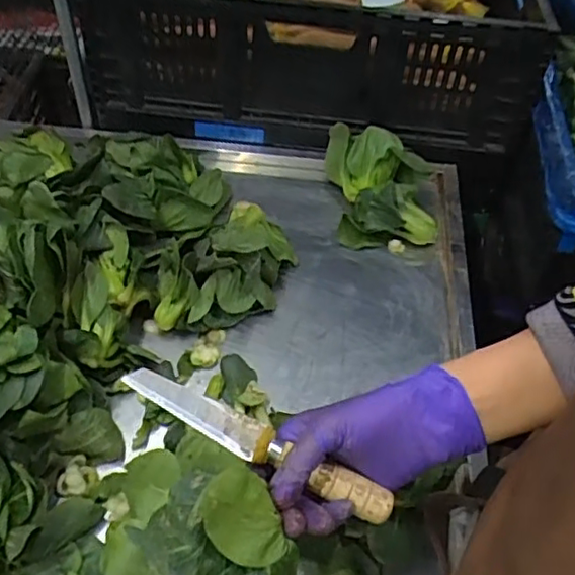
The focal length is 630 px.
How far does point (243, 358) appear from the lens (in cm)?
68.9

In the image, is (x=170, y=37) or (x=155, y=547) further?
(x=170, y=37)

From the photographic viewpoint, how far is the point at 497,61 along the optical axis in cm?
81.7

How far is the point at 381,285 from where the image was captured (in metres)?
0.759

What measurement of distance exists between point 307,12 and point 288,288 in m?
0.341

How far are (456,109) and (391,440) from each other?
57.8 centimetres

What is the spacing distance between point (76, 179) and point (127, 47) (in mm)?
219

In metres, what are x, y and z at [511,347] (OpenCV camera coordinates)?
(0.157, 0.042, 0.441)

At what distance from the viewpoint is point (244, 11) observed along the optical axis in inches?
30.02

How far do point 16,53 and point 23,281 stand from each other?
138.8 cm

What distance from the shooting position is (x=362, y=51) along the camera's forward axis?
0.803 m

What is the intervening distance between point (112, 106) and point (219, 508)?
646mm

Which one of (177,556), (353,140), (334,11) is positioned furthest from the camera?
(353,140)

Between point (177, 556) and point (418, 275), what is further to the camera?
point (418, 275)

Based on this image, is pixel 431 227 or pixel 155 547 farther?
pixel 431 227

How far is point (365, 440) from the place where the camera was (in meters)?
0.429

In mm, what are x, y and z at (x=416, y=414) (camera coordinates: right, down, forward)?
(88, 86, 434)

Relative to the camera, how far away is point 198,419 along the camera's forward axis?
0.455m

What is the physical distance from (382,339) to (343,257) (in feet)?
0.431

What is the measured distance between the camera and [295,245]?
0.790 meters

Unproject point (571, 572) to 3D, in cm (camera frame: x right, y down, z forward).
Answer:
(11.0, 11.0, 24.8)

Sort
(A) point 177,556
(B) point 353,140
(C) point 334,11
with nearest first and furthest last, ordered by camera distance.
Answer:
(A) point 177,556 < (C) point 334,11 < (B) point 353,140

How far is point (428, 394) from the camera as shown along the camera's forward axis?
0.437 metres
